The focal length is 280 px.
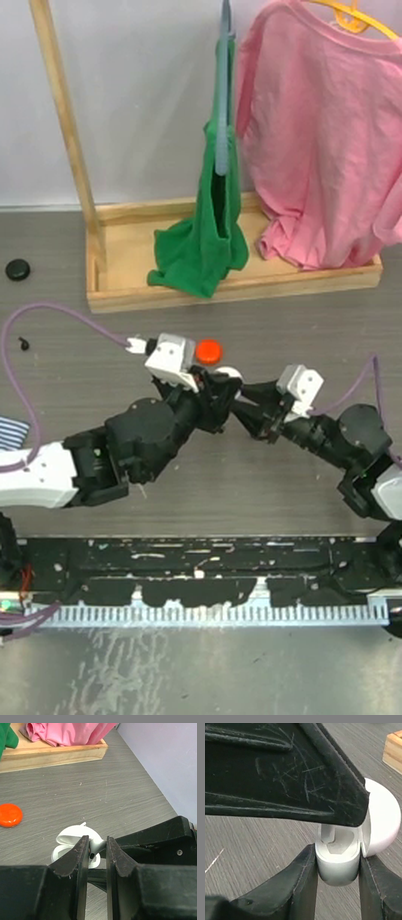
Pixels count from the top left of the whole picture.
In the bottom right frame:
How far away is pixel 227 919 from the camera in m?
0.043

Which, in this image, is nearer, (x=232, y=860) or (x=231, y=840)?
(x=232, y=860)

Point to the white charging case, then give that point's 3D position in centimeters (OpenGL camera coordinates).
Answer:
(340, 858), at (1.6, -1.6, -11.8)

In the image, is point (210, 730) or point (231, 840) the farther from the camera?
point (231, 840)

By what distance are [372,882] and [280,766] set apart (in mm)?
50

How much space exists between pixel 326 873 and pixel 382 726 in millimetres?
541

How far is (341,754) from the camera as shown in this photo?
9.8cm

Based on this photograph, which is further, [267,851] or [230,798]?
[267,851]

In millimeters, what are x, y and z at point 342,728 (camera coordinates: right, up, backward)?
(83, 198, -580)

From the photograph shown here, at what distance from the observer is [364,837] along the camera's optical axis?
119 mm

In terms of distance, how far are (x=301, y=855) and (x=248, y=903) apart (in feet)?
0.193

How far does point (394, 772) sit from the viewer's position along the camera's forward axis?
18.17 inches

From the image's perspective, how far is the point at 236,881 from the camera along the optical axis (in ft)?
1.049

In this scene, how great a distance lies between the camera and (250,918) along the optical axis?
45 millimetres

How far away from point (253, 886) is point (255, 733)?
247mm

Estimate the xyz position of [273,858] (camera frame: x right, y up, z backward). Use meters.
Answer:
(-0.034, -0.044, -0.341)

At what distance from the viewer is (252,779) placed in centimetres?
9.6

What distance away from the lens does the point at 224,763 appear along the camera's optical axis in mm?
94
